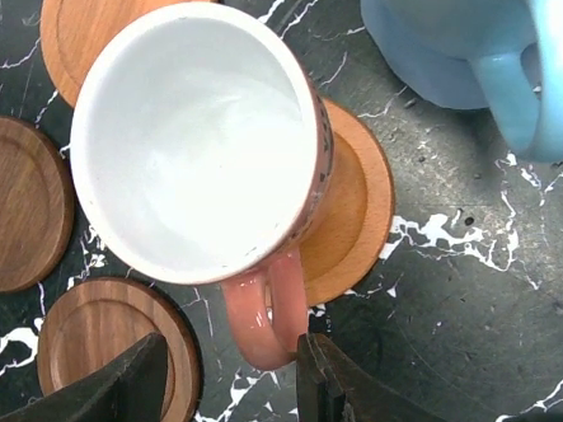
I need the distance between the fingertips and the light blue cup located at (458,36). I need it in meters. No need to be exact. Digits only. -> 0.11
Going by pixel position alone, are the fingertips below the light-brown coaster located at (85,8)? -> yes
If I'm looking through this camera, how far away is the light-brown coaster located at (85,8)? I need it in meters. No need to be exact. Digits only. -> 0.23
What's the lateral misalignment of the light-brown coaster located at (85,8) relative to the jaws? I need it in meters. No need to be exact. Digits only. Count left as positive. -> 0.07
